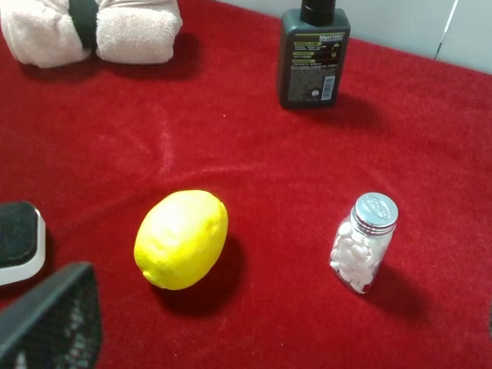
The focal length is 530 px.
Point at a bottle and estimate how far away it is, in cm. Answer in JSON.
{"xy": [316, 31], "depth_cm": 50.5}
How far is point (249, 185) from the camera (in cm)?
49.0
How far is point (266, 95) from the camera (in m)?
0.581
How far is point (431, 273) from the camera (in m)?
0.444
